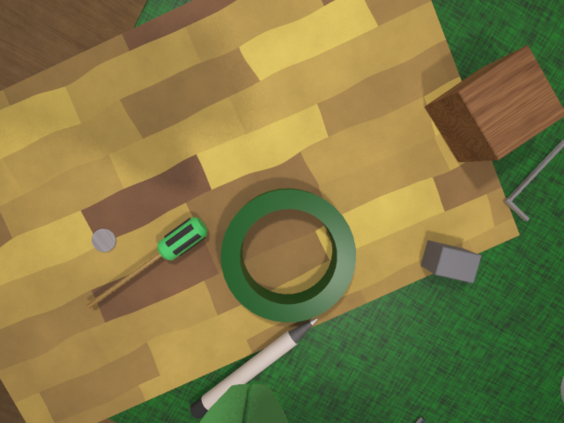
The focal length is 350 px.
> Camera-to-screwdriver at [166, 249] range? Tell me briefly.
Close to 27.6cm.
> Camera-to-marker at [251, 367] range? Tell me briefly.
Close to 29.6cm.
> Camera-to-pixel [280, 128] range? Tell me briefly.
Close to 28.7cm.
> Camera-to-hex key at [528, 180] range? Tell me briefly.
Close to 29.3cm.
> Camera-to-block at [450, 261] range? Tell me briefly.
Close to 27.3cm.
